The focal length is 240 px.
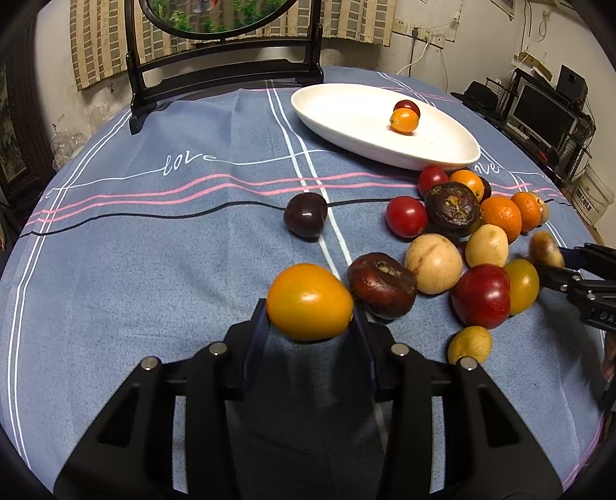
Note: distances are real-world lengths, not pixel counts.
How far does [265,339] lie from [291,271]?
3.5 centimetres

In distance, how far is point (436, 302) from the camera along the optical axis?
13.1cm

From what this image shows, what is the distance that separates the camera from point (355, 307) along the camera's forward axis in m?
0.108

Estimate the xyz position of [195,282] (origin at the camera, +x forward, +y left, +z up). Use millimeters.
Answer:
(129, 67, -23)

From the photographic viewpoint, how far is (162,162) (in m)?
0.207

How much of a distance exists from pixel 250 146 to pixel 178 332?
0.629ft

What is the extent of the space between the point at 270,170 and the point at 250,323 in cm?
15.1

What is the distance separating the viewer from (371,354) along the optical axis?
76 mm

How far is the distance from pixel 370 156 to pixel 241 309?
0.550 feet

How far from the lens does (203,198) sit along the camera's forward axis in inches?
6.80

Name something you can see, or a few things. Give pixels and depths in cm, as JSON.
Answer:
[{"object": "desk", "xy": [154, 269], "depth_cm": 13.0}, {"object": "yellow tomato", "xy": [308, 302], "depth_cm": 9.6}]

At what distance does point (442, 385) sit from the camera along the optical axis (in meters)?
0.060

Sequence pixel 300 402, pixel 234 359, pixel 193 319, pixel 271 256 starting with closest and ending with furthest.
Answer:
pixel 234 359, pixel 300 402, pixel 193 319, pixel 271 256

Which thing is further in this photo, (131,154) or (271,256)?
(131,154)

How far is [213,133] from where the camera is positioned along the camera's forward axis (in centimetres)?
24.4

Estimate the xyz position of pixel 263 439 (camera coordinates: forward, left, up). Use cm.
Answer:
(7.9, 2.0, -8.9)

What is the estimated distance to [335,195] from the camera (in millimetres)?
184

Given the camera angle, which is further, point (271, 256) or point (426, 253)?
point (271, 256)
